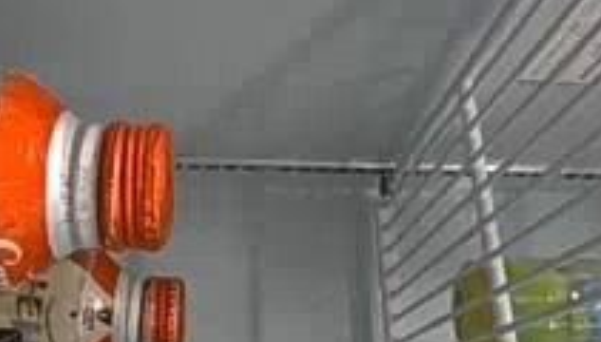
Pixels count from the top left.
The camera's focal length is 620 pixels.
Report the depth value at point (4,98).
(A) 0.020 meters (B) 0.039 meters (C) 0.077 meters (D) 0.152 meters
(D) 0.152 meters

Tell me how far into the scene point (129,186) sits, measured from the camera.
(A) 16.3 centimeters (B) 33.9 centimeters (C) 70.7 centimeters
(A) 16.3 centimeters

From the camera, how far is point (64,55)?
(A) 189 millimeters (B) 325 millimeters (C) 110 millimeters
(B) 325 millimeters

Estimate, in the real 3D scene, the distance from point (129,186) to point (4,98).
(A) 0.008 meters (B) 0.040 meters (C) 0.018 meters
(B) 0.040 meters

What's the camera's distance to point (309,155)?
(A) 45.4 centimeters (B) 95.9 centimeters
(A) 45.4 centimeters

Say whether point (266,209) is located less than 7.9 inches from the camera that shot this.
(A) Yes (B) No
(B) No

